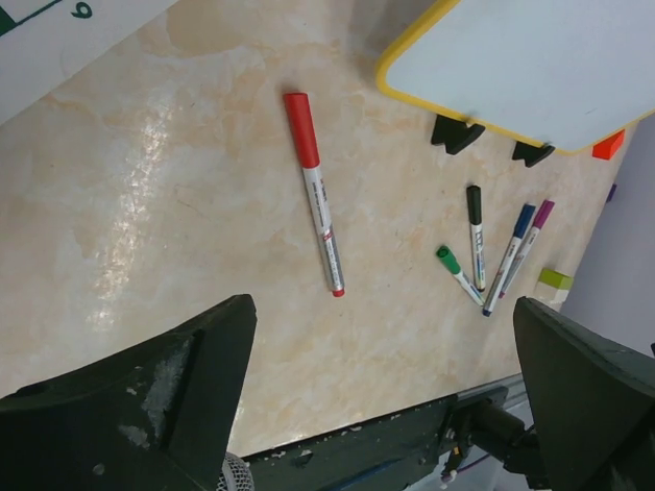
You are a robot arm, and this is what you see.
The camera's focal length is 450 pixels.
Robot, how far are your fingertips from the red cap at <294, 99>?
A: 3 in
B: 5 in
C: 2 in
D: 1 in
=> B
The distance from the gripper fingertips to the black clip at <455, 134> is what?
A: 3 in
B: 15 in
C: 5 in
D: 8 in
=> D
